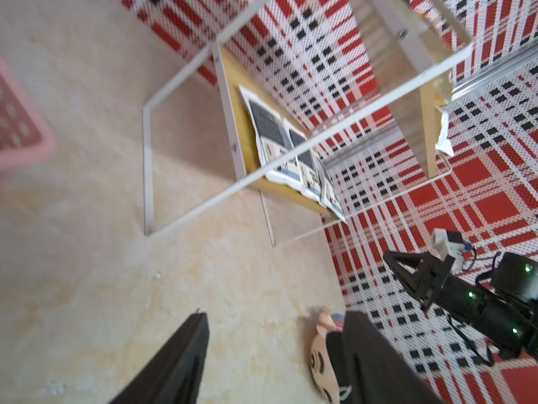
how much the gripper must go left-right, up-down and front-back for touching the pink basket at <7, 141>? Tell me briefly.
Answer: 212 millimeters to the left, 35 millimeters up and 122 millimeters forward.
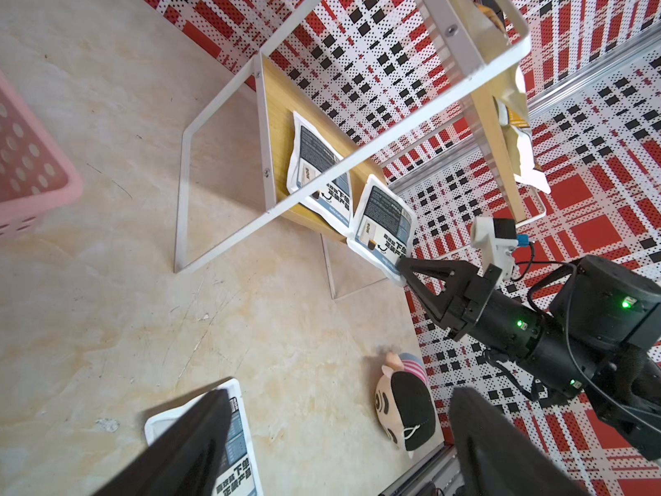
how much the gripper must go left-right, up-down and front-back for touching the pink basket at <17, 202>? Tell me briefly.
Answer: 195 millimeters to the left, 34 millimeters up and 99 millimeters forward.
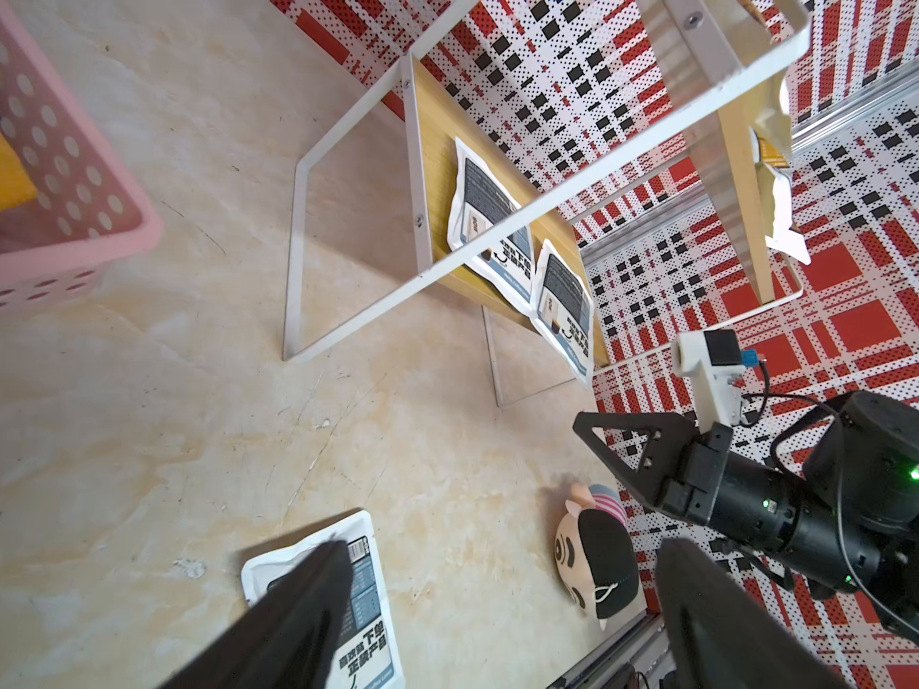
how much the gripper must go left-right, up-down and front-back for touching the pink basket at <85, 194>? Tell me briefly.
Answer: 214 millimeters to the left, 61 millimeters up and 146 millimeters forward.
